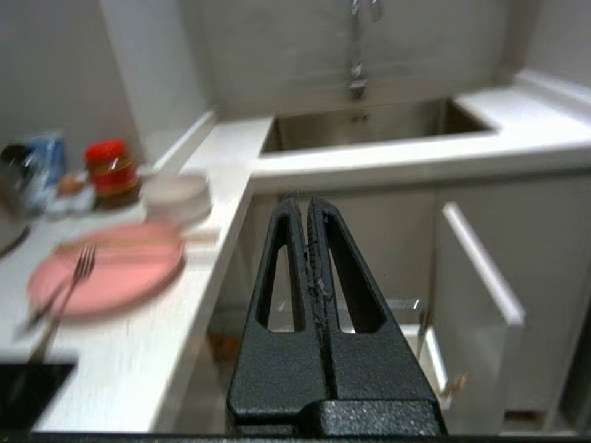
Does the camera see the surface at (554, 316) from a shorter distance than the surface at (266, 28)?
Yep.

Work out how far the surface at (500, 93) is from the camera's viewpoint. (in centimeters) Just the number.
111.0

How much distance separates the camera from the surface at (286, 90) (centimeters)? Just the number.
135.2

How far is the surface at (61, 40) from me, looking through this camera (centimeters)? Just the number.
63.3

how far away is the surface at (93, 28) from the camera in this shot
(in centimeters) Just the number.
62.5

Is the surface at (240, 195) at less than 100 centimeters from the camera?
Yep.

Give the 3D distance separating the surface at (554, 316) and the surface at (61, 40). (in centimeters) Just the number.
111.8

